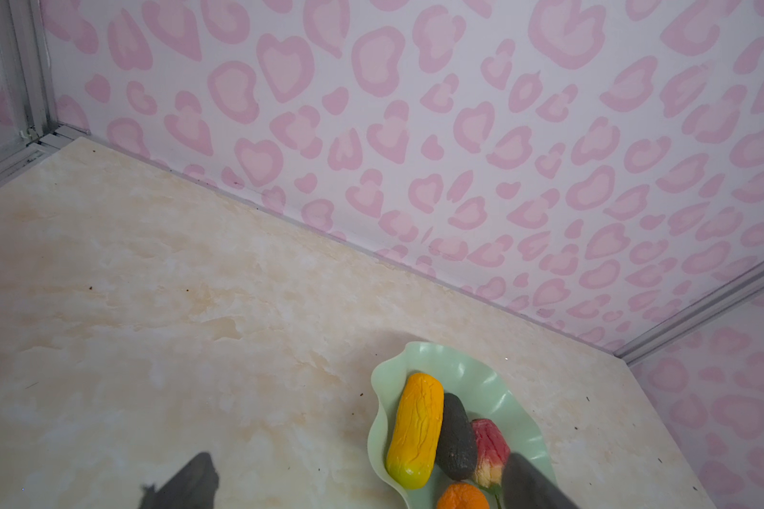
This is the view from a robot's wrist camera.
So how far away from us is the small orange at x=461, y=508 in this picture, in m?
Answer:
Depth: 0.310 metres.
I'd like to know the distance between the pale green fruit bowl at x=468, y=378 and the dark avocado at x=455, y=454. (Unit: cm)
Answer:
Roughly 10.6 centimetres in a straight line.
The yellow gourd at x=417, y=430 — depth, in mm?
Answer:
Depth: 332 millimetres.
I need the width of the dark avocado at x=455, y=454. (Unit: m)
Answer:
Around 0.038 metres across.
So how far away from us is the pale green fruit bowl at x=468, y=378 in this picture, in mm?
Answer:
I'd estimate 413 millimetres.
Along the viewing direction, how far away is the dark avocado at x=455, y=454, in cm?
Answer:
Its depth is about 33.0 centimetres.
